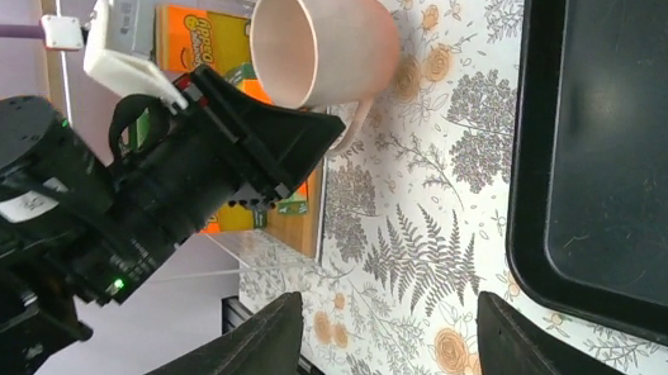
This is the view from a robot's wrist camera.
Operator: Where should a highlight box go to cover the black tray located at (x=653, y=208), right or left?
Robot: right
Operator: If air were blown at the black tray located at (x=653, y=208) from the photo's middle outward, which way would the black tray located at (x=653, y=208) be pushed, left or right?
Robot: right
